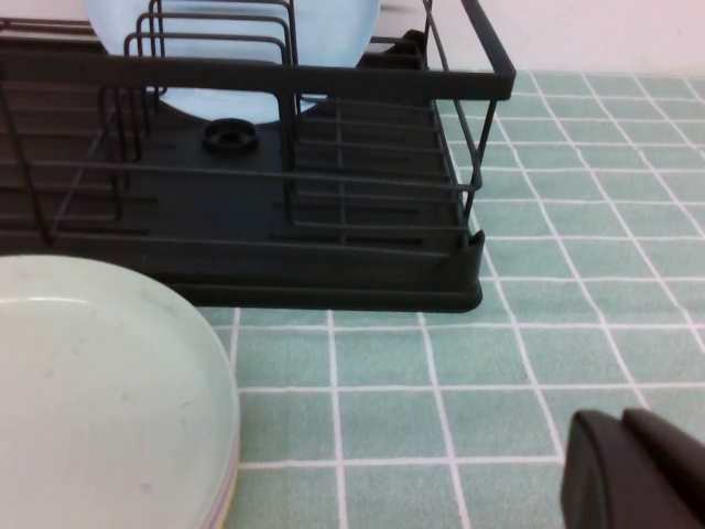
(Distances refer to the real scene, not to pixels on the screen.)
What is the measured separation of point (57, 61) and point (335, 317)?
0.17 metres

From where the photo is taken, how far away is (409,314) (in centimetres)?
33.6

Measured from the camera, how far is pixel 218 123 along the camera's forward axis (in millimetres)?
439

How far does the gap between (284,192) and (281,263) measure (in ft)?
0.16

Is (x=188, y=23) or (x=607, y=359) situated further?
(x=188, y=23)

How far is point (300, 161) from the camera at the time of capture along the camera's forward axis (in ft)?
1.39

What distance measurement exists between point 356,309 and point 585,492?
236 mm

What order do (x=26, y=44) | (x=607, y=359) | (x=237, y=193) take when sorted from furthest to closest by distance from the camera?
1. (x=26, y=44)
2. (x=237, y=193)
3. (x=607, y=359)

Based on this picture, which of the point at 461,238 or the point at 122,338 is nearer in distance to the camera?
the point at 122,338

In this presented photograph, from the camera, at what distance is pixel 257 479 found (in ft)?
0.87

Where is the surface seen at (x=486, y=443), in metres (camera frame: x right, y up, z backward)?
(0.060, -0.073, -0.283)

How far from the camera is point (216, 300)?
0.34 m

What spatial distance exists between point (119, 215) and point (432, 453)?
0.21 meters

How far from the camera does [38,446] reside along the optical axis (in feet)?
0.87

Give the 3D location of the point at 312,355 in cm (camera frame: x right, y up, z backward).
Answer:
(-1.5, -3.9, -31.3)

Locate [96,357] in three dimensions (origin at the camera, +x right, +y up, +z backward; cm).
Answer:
(-10.9, -3.8, -29.6)

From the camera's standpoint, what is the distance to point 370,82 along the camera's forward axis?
0.27 meters

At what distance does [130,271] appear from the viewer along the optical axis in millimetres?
310

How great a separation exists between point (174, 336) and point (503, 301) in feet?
0.55

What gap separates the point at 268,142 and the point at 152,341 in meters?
0.18

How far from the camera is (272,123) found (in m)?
0.45

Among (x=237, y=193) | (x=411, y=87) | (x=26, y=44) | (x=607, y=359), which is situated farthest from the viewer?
(x=26, y=44)

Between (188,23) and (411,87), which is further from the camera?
(188,23)
